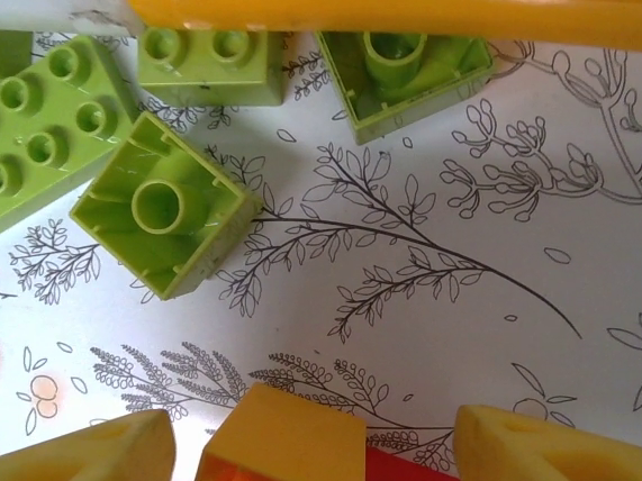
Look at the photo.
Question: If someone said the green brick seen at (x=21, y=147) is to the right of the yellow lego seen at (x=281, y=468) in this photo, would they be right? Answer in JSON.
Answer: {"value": "no"}

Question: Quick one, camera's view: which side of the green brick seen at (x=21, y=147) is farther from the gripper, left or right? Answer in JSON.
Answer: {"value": "left"}

